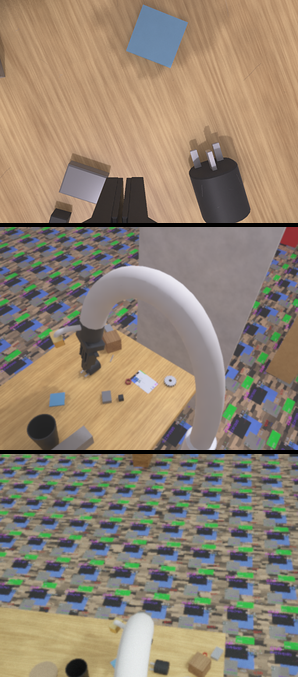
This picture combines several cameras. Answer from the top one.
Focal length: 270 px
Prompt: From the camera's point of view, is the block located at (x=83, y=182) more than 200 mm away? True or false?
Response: True.

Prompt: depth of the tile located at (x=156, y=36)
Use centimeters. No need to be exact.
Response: It's 25 cm away.

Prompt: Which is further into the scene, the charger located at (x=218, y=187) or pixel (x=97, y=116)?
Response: Pixel (x=97, y=116), I'd say.

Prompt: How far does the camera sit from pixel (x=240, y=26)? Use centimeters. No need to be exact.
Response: It's about 26 cm away.

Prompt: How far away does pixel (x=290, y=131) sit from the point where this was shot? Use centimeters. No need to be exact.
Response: Somewhere near 27 cm.

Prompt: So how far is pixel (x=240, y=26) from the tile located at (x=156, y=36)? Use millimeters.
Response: I'd say 82 mm.

